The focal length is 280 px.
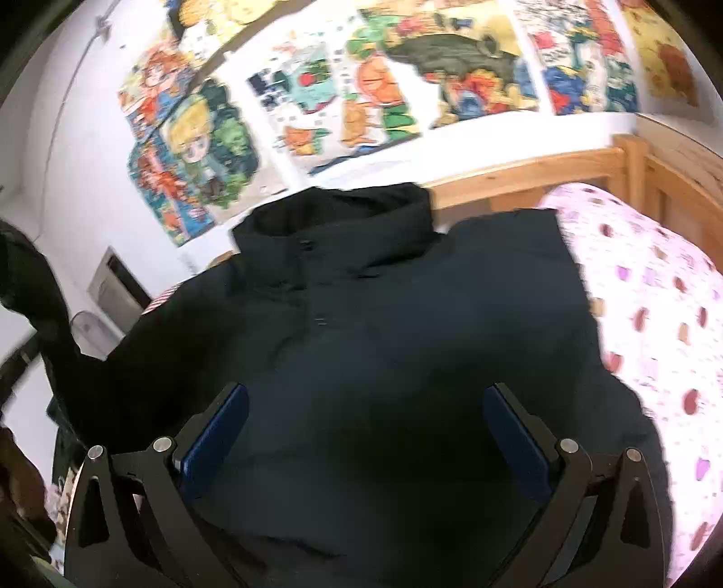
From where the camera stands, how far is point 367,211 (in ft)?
1.024

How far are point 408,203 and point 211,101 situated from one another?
54.4 centimetres

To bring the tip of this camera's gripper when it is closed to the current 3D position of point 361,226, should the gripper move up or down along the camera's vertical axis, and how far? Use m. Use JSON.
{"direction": "up", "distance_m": 0.123}

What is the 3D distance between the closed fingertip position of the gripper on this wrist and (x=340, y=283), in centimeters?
18.9

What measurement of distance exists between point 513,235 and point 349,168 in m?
0.400

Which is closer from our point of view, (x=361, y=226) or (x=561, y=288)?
(x=561, y=288)

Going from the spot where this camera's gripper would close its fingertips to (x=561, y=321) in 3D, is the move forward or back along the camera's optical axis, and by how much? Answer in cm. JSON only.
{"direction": "forward", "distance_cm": 3.5}

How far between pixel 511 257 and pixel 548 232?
0.051 meters

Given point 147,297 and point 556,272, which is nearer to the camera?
point 556,272

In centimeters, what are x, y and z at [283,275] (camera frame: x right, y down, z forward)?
(-9.6, -3.6, 31.9)

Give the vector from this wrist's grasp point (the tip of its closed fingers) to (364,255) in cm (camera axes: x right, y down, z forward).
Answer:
(-0.1, -9.2, 17.6)

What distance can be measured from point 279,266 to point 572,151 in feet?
1.710

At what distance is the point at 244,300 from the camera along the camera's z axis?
331 millimetres

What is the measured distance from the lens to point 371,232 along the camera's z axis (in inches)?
11.71

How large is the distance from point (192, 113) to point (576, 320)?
790mm

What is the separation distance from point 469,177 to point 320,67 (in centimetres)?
34.8

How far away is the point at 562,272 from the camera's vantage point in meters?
0.183

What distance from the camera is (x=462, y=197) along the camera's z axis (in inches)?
18.04

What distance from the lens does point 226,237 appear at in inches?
28.26

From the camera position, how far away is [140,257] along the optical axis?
2.867ft

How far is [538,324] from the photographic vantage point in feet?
0.569

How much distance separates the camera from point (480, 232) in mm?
259

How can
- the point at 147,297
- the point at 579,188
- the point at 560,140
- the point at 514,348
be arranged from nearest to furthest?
the point at 514,348
the point at 579,188
the point at 560,140
the point at 147,297

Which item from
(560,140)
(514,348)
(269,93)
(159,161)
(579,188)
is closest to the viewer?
(514,348)

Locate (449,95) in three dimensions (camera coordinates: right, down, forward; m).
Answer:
(0.152, -0.377, 0.378)

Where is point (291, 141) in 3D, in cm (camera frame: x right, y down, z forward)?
(-15.3, -34.3, 49.6)

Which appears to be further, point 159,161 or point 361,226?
point 159,161
